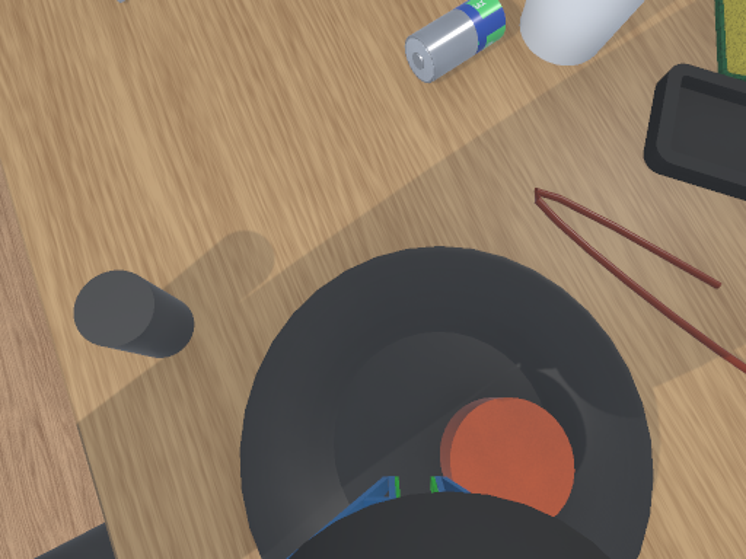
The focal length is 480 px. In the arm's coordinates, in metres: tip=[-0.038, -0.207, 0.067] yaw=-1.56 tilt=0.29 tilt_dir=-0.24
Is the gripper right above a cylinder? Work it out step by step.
Cylinder: at (131, 316)
Where the gripper would land: (394, 458)
Error right in the image ≈ -0.102 m
Error up in the image ≈ 0.056 m
Image right, in the arm's axes = (cos(yaw), sin(yaw)) = (cos(-1.56), sin(-1.56)) = (0.011, -1.000)
Image up, in the arm's axes = (-sin(yaw), cos(yaw)) = (1.000, 0.011)
Move = error right · image right + error up · image up = -0.102 · (0.011, -1.000) + 0.056 · (1.000, 0.011) = (0.055, 0.103) m
New position = tip + move = (-0.038, -0.207) + (0.055, 0.103) = (0.017, -0.104) m
Distance to move = √(0.055² + 0.103²) = 0.117 m
Lined up (within 0.02 m)? 0.117 ≥ 0.02, so no
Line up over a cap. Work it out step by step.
Cap: at (509, 453)
Where the gripper would land: (394, 458)
Error right in the image ≈ 0.045 m
Error up in the image ≈ 0.005 m
Image right, in the arm's axes = (cos(yaw), sin(yaw)) = (cos(-1.56), sin(-1.56)) = (0.011, -1.000)
Image up, in the arm's axes = (-sin(yaw), cos(yaw)) = (1.000, 0.011)
Move = error right · image right + error up · image up = 0.045 · (0.011, -1.000) + 0.005 · (1.000, 0.011) = (0.005, -0.045) m
New position = tip + move = (-0.038, -0.207) + (0.005, -0.045) = (-0.033, -0.252) m
Distance to move = √(0.005² + (-0.045)²) = 0.045 m
Already lined up (within 0.02 m)? 0.045 ≥ 0.02, so no
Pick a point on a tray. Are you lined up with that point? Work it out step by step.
Tray: at (698, 130)
Where the gripper would land: (394, 458)
Error right in the image ≈ 0.173 m
Error up in the image ≈ 0.171 m
Image right, in the arm's axes = (cos(yaw), sin(yaw)) = (cos(-1.56), sin(-1.56)) = (0.011, -1.000)
Image up, in the arm's axes = (-sin(yaw), cos(yaw)) = (1.000, 0.011)
Move = error right · image right + error up · image up = 0.173 · (0.011, -1.000) + 0.171 · (1.000, 0.011) = (0.173, -0.171) m
New position = tip + move = (-0.038, -0.207) + (0.173, -0.171) = (0.135, -0.378) m
Distance to move = √(0.173² + (-0.171)²) = 0.243 m
Lined up (within 0.02 m)? 0.243 ≥ 0.02, so no
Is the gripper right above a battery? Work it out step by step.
Battery: at (455, 38)
Where the gripper would land: (394, 458)
Error right in the image ≈ 0.032 m
Error up in the image ≈ 0.207 m
Image right, in the arm's axes = (cos(yaw), sin(yaw)) = (cos(-1.56), sin(-1.56)) = (0.011, -1.000)
Image up, in the arm's axes = (-sin(yaw), cos(yaw)) = (1.000, 0.011)
Move = error right · image right + error up · image up = 0.032 · (0.011, -1.000) + 0.207 · (1.000, 0.011) = (0.207, -0.030) m
New position = tip + move = (-0.038, -0.207) + (0.207, -0.030) = (0.169, -0.237) m
Distance to move = √(0.207² + (-0.030)²) = 0.209 m
Lined up (within 0.02 m)? 0.209 ≥ 0.02, so no
